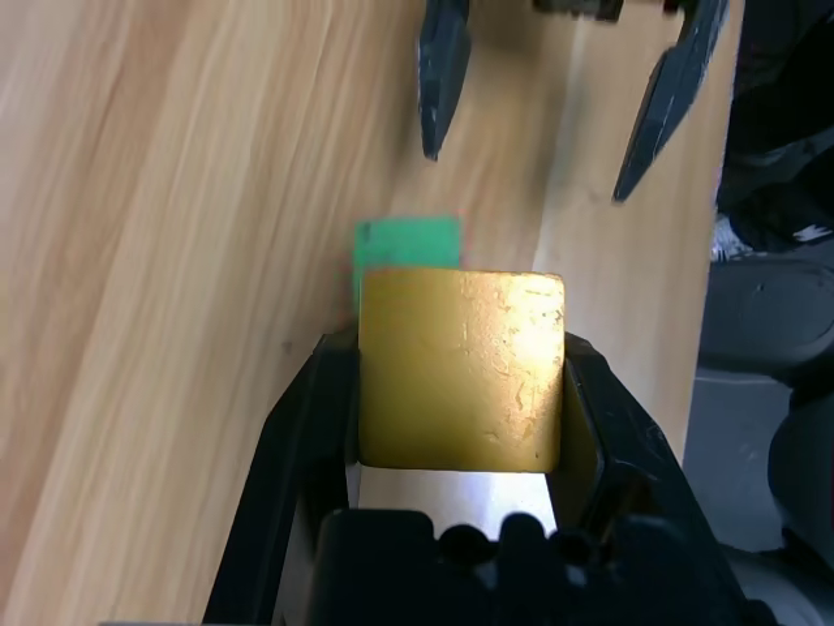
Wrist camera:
(1) How wide is the yellow block at 461,348, so I know how far to open the claw?
Solution: Approximately 1.5 inches
(2) Checking: how far is the yellow block at 461,348 from the green block at 398,241?
Solution: Approximately 3.9 inches
(3) Depth to the green block at 398,241, please.
Solution: Approximately 7.6 inches
